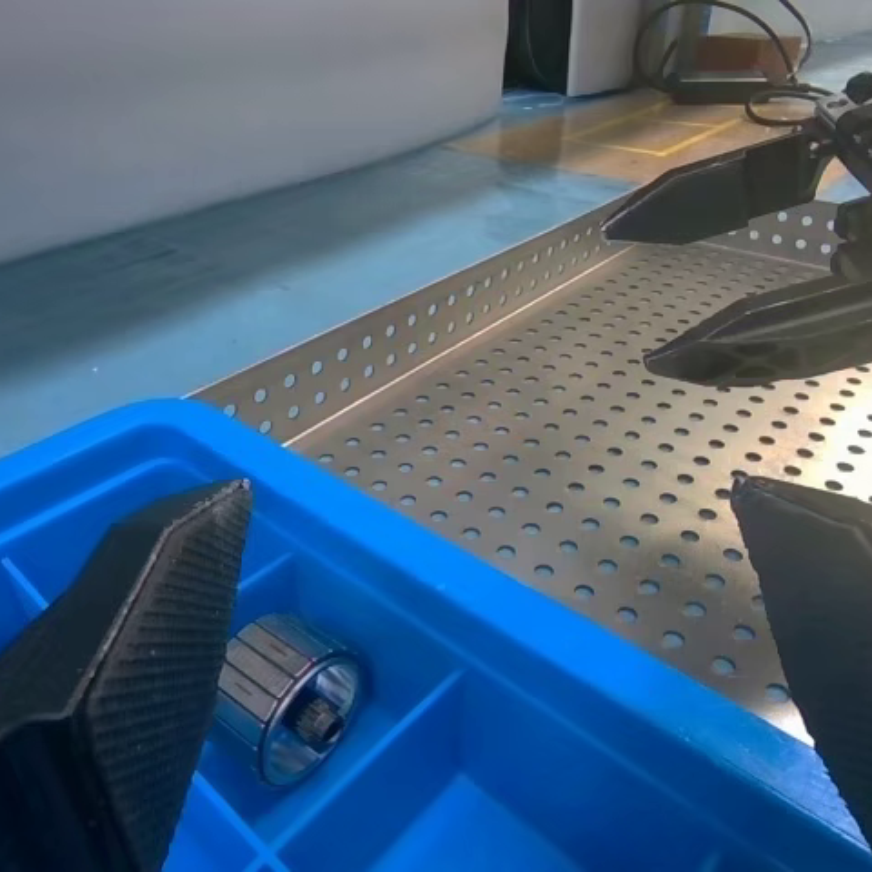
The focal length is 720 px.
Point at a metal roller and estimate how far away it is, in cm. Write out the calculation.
Location: (289, 680)
Edge pixels: (246, 758), (319, 632)
Span in pixels = √((319 − 246)² + (758 − 632)²) = 146 px
Physical span ≈ 3.1 cm
Distance from the camera = focal length × physical span / span in pixels = 720 × 3.1 / 146 = 15.3 cm
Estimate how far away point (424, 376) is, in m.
0.345
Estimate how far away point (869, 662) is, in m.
0.073
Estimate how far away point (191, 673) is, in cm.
8.0
